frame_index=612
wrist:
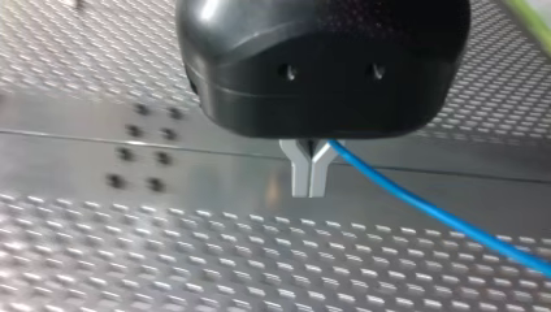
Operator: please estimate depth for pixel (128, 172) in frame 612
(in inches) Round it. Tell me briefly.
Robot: Depth: 13 in.
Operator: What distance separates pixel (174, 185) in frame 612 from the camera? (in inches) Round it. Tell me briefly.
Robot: About 12 in.
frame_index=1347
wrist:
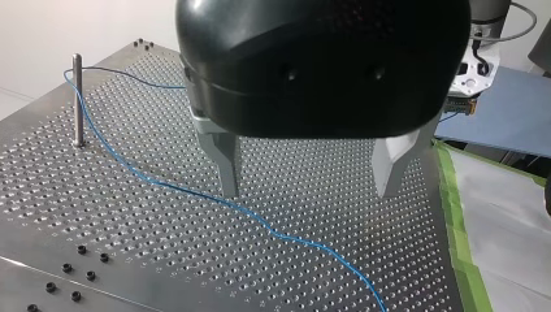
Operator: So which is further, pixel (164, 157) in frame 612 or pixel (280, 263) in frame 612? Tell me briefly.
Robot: Pixel (164, 157) in frame 612, by depth.
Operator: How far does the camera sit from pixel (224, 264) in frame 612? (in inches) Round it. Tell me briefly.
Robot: Estimated at 11 in.
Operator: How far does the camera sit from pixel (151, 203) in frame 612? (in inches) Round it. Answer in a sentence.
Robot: The depth is 12 in.
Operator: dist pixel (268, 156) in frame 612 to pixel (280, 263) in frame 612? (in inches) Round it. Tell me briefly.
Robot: Somewhere around 4 in.
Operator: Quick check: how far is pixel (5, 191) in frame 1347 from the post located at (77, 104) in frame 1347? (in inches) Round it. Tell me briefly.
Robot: Roughly 6 in in a straight line.
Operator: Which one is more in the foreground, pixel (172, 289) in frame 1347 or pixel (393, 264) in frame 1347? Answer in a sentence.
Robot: That's pixel (172, 289) in frame 1347.
